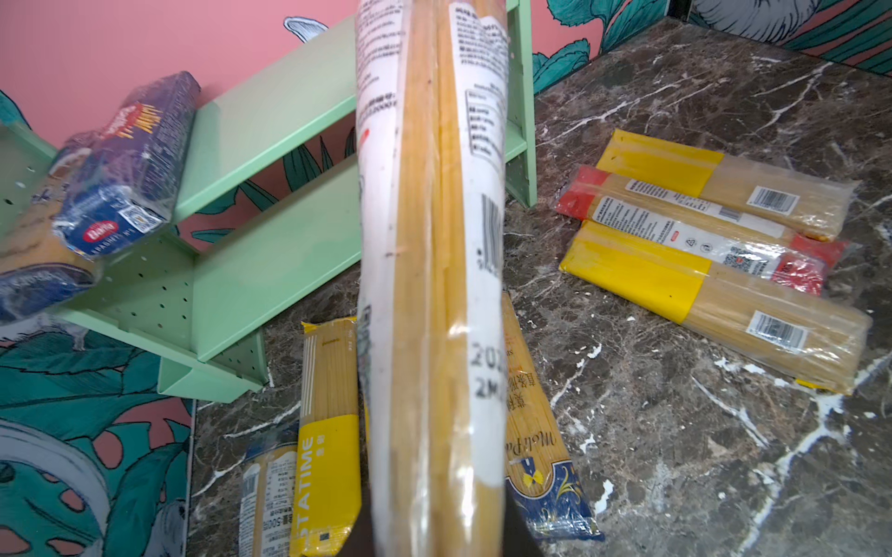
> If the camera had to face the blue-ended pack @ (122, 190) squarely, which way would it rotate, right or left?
left
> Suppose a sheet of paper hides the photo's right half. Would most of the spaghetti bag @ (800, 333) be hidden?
yes
